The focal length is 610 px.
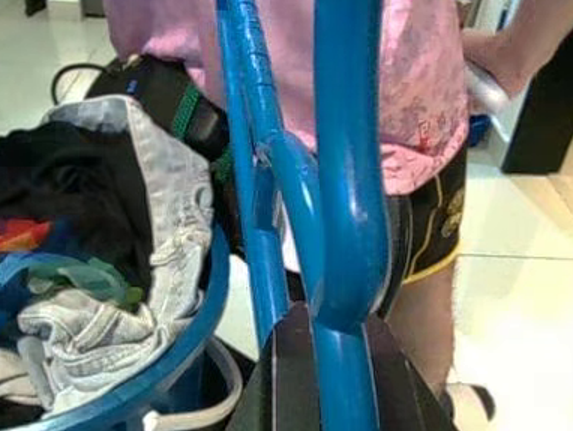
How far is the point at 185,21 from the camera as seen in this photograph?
0.494 m

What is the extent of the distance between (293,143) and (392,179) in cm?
41.5

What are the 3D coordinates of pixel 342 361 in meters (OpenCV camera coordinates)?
(0.006, 0.017, 0.069)

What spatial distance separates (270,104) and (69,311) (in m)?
0.278

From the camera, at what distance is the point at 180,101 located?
52.6 cm

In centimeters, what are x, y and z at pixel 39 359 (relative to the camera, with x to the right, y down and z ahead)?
(-15.7, 9.1, 37.4)

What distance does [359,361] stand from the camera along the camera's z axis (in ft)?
0.227

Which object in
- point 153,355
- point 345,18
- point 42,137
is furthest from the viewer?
point 42,137

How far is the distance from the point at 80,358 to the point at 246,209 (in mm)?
254

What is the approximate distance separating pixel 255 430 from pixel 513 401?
138.8 cm

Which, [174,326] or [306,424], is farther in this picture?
[174,326]

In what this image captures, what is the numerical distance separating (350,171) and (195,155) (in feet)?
1.437

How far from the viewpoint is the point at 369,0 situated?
61mm

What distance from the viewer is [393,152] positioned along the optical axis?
0.497 m

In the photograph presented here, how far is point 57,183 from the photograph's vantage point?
1.583ft

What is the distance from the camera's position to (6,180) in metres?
0.478

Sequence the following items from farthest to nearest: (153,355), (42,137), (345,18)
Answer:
(42,137), (153,355), (345,18)

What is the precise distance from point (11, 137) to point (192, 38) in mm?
175

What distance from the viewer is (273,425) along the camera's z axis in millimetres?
72

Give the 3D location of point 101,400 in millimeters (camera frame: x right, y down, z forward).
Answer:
(-104, 103, 332)

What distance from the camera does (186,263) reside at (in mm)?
419

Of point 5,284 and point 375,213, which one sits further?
point 5,284

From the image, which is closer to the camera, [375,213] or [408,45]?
[375,213]
